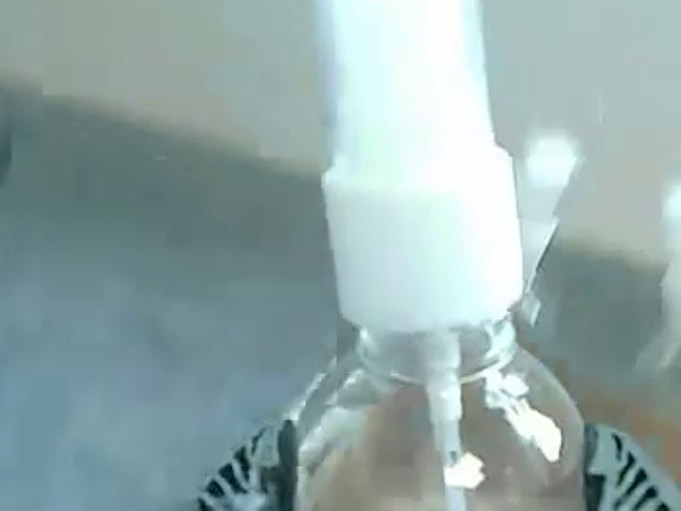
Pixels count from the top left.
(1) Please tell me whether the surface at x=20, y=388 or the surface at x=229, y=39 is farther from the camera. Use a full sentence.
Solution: Comparing the surface at x=20, y=388 with the surface at x=229, y=39, the object at greater depth is the surface at x=229, y=39.
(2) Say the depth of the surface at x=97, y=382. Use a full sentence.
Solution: The camera sees the surface at x=97, y=382 at a depth of 385 mm.
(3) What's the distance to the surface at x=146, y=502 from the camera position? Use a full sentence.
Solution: The distance between the lens and the surface at x=146, y=502 is 327 mm.
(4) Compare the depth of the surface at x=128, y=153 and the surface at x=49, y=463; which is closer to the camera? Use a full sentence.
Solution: From the camera's viewpoint, the closer of the surface at x=128, y=153 and the surface at x=49, y=463 is the surface at x=49, y=463.
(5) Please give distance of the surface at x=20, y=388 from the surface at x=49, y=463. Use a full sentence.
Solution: The Euclidean distance from the surface at x=20, y=388 to the surface at x=49, y=463 measures 49 mm.
